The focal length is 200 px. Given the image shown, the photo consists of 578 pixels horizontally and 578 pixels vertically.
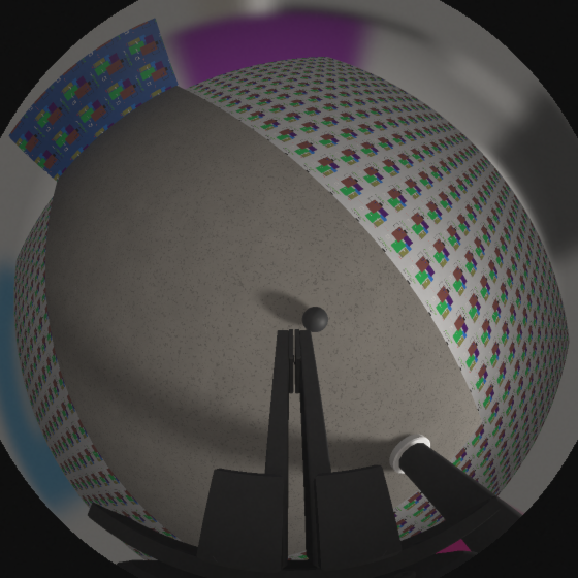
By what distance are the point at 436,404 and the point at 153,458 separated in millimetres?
599

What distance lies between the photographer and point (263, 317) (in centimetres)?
32.3

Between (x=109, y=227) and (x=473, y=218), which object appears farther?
(x=473, y=218)

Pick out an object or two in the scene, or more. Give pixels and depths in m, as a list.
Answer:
- ball (315, 319): 0.283 m

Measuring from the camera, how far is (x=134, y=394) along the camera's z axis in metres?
0.284

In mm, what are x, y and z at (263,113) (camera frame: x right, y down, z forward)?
(-298, -2071, 1738)

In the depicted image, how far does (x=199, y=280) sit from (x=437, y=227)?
6.243 feet

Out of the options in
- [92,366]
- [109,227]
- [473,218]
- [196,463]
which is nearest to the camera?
[196,463]

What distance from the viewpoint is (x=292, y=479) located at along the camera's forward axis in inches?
10.07

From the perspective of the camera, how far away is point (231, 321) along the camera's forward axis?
1.052 feet

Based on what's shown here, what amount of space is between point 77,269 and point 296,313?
60.7cm

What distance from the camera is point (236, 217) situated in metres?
0.363

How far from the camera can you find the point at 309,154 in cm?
155.4

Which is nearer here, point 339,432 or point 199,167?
point 339,432

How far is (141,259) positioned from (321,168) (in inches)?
64.02

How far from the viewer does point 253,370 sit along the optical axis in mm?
304

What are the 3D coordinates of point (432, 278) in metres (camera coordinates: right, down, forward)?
(1.127, -0.085, 1.308)

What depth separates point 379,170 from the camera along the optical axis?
153.0 cm
